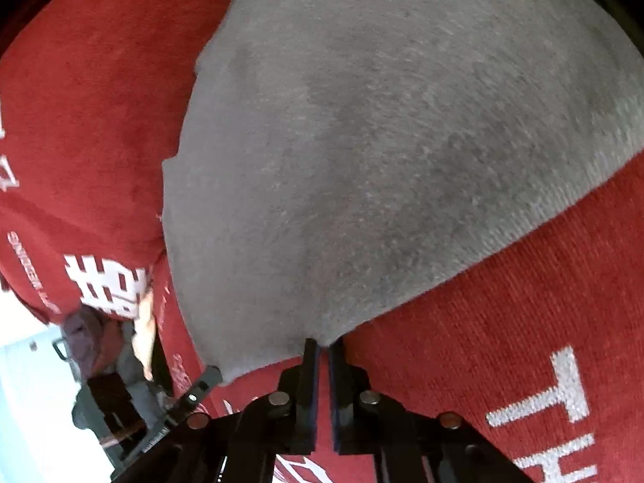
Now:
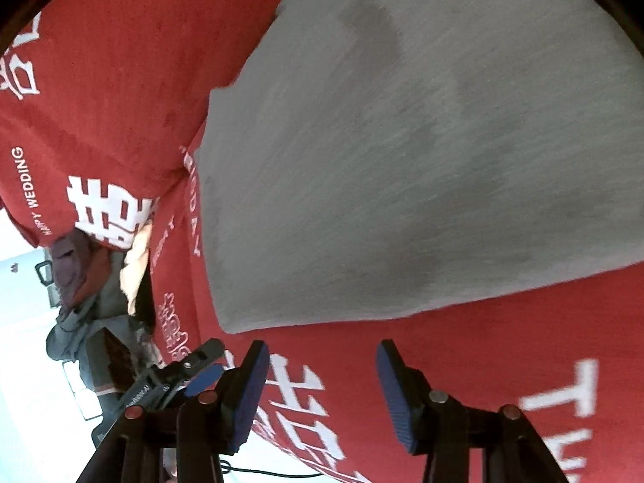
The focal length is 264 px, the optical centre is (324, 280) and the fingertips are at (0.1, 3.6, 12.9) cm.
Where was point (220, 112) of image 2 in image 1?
[173, 178]
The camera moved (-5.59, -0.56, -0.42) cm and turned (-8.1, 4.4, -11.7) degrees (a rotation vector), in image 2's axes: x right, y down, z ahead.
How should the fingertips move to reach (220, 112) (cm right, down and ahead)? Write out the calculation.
Same point in image 1: (173, 178)
Lens distortion: too large to triangulate
Estimated depth ~ 22.1 cm
Right of the camera ~ -11.0 cm
Down from the camera ~ -17.8 cm
Offset = (right, down, depth) - fingertips = (-11.0, -17.8, 22.1) - (0.1, 3.6, 12.9) = (-11.1, -21.4, 9.2) cm
Is that point where the fingertips would close? no
